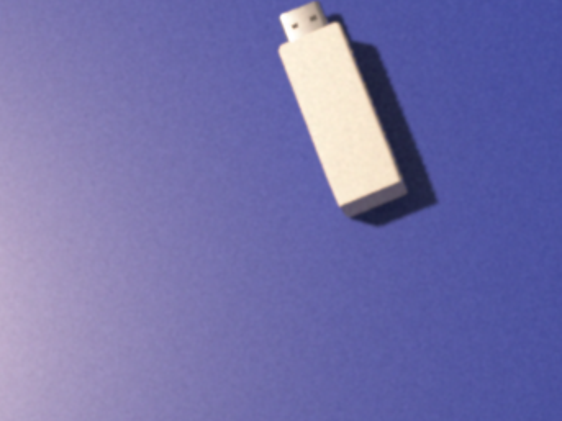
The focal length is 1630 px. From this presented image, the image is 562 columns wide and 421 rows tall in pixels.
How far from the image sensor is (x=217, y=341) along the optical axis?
0.954 ft

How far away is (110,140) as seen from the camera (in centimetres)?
30.8

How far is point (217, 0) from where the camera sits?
31.1 cm

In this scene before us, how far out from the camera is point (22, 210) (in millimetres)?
307

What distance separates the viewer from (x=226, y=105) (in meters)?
0.304

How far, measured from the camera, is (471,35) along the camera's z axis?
0.298 m

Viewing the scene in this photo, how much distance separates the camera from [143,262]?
0.299 m
